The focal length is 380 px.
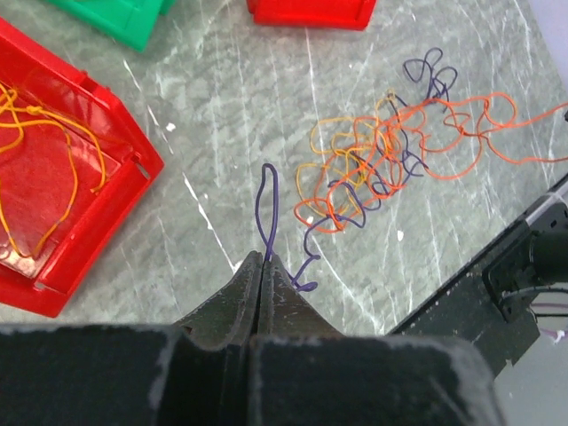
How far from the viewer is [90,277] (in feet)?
0.861

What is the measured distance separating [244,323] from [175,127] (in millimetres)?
255

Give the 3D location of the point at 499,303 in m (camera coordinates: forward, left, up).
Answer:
(0.435, -0.246, -0.104)

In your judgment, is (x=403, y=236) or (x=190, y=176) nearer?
(x=190, y=176)

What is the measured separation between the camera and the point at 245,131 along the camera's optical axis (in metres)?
0.332

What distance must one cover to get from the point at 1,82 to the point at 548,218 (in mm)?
596

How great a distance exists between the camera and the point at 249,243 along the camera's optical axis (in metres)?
0.319

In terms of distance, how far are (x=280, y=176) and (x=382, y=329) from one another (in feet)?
0.580

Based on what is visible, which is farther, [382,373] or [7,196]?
[7,196]

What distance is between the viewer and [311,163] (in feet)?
1.172

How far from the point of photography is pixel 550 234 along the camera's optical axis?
0.454 meters

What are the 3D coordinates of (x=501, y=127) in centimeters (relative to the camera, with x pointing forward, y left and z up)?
(49.9, -28.4, 11.2)

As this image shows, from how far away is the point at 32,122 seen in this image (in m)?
0.252

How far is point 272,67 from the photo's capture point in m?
0.355

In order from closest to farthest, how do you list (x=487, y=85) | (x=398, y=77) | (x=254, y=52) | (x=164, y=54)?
(x=164, y=54)
(x=254, y=52)
(x=398, y=77)
(x=487, y=85)

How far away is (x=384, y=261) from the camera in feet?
1.245

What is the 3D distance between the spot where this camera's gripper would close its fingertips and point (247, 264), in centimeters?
2.4

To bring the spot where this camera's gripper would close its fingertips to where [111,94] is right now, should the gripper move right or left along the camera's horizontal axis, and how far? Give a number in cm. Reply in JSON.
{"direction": "left", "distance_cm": 8.9}

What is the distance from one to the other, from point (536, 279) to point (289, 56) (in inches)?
15.28

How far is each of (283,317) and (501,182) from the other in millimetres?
488

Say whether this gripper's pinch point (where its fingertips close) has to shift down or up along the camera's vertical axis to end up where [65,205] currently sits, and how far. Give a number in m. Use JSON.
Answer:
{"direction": "up", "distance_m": 0.024}

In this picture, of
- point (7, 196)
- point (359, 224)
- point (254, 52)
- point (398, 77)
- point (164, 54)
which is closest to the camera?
point (7, 196)

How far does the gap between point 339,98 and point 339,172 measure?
0.078m

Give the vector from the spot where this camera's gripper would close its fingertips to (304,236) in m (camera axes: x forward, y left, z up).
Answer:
(0.193, -0.025, -0.003)

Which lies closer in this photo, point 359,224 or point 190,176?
point 190,176

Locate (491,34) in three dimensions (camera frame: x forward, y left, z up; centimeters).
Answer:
(52.0, -28.2, 24.4)

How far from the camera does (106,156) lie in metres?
0.275
